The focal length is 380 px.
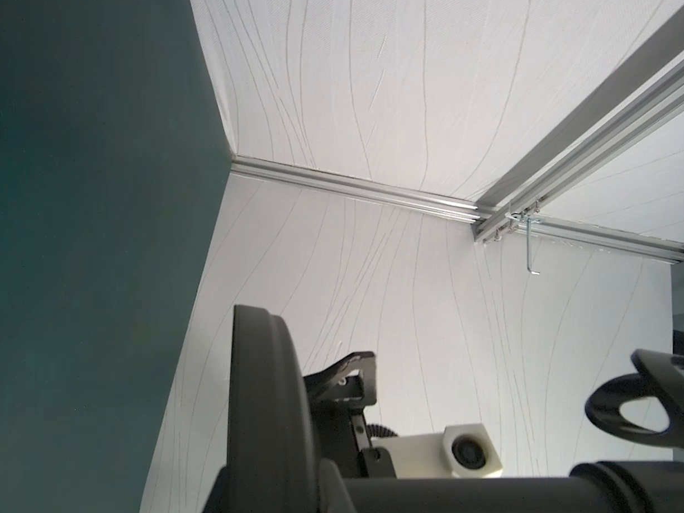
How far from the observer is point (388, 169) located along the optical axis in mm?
774

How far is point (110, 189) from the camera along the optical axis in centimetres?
35.0

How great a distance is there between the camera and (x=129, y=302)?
43.0cm

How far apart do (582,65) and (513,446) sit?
591mm

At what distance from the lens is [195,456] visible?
0.652 metres

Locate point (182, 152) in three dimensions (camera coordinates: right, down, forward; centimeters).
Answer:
(-22.9, -13.9, 51.2)

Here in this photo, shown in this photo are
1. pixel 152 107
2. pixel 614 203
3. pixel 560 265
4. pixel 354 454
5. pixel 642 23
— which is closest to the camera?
pixel 354 454

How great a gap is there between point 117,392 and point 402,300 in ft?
1.796

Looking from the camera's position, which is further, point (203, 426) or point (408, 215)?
point (408, 215)

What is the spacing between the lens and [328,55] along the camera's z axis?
540 millimetres

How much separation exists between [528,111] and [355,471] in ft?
1.781

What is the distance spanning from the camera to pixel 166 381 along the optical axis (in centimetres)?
61.8

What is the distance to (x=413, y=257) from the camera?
2.699 ft

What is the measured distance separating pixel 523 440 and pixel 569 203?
417 millimetres

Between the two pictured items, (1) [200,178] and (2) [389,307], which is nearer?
(1) [200,178]

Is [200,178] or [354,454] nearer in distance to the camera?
[354,454]

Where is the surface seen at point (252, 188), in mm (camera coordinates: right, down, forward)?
(-198, -138, 801)

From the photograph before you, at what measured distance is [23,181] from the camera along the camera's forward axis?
237 millimetres

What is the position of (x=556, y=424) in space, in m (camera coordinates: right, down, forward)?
(0.394, 0.300, 0.779)

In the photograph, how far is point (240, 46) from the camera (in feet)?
1.761

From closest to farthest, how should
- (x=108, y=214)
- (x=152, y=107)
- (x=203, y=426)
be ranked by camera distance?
1. (x=108, y=214)
2. (x=152, y=107)
3. (x=203, y=426)

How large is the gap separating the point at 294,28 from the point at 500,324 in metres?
0.633

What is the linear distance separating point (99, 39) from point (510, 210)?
689 mm
